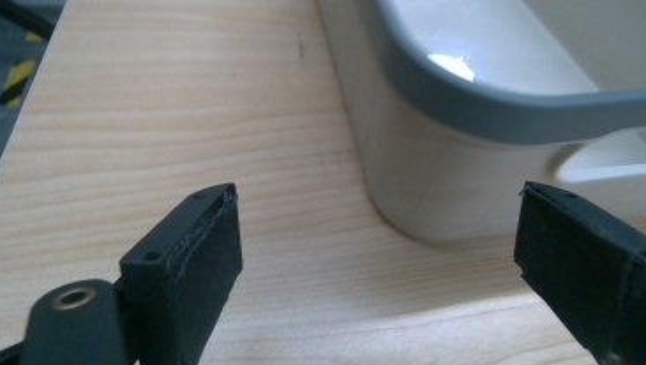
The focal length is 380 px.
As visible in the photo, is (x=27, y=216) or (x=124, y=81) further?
(x=124, y=81)

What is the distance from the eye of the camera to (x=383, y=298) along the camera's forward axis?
0.504ft

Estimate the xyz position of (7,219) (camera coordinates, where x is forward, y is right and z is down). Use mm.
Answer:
(163, -131, 15)

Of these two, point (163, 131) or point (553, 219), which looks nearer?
point (553, 219)

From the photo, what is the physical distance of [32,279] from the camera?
0.149 m

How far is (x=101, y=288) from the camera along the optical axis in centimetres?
6.5

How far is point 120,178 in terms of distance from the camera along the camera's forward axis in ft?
0.588

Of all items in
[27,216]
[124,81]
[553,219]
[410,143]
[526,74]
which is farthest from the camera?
[526,74]

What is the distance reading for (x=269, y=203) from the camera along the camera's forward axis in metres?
0.177

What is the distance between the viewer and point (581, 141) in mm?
105

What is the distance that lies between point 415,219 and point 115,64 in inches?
7.62

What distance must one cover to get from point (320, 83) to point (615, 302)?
19.2 centimetres

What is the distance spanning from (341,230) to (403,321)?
0.047m

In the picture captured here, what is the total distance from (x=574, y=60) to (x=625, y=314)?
25.8 centimetres

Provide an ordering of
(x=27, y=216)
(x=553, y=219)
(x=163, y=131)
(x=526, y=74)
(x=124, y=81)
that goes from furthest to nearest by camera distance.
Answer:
(x=526, y=74)
(x=124, y=81)
(x=163, y=131)
(x=27, y=216)
(x=553, y=219)

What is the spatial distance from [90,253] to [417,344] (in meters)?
0.134

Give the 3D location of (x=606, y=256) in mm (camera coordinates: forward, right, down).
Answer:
(69, 53, 14)

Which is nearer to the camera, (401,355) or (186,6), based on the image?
(401,355)

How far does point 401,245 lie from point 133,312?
4.83 inches

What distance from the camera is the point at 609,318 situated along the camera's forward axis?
0.067 metres

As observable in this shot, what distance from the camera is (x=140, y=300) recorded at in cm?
6.6

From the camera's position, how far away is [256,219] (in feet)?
0.563

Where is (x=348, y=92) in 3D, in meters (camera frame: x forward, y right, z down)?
(0.206, 0.014, -0.048)
